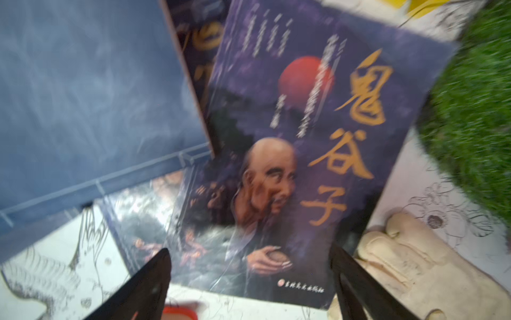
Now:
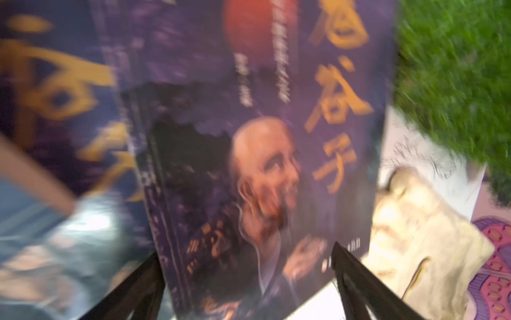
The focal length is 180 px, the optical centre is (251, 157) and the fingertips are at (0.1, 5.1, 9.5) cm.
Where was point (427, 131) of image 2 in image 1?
[460, 183]
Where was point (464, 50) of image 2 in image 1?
[500, 123]
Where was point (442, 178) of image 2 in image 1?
[475, 235]
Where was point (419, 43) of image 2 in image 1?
[455, 108]
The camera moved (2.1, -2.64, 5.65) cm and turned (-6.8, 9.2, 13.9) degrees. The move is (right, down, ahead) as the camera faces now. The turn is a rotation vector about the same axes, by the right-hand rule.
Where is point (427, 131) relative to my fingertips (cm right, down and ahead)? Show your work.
Same point in image 1: (460, 183)
Lens distortion: small
Without the rotation = (460, 183) rotated by (6.8, -9.2, -13.9) degrees = (401, 119)
Shift in x = 401 − 427 = -26 px
Pixels from centre = 401 − 251 = 150 px
Depth = (focal length × move right − pixels from centre × move ahead) / shift = (180 × 2.1 − 150 × 5.65) / (-26) = (378 − 847.5) / (-26) = -469.5 / (-26) = 18.1 cm
Right of the camera ≈ 17.8 cm
Down from the camera ≈ -2.4 cm
From the fingertips = (right, down, depth) − fingertips = (17.8, -2.4, 18.1) − (0.1, 5.1, 9.5) = (17.7, -7.5, 8.6) cm
Would closing now pinch that exact spot? no
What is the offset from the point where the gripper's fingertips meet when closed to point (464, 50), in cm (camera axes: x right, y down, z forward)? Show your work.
Same point in image 1: (500, 123)
Lens distortion: small
Without the rotation = (500, 123) rotated by (6.8, -9.2, -13.9) degrees = (424, 60)
Shift in x = 424 − 464 = -40 px
Pixels from centre = 424 − 251 = 173 px
Depth = (focal length × move right − pixels from centre × move ahead) / shift = (180 × 2.1 − 173 × 5.65) / (-40) = (378 − 977.45) / (-40) = -599.45 / (-40) = 15.0 cm
Right of the camera ≈ 17.9 cm
Down from the camera ≈ -8.3 cm
From the fingertips = (right, down, depth) − fingertips = (17.9, -8.3, 15.0) − (0.1, 5.1, 9.5) = (17.8, -13.4, 5.5) cm
Would closing now pinch that exact spot? no
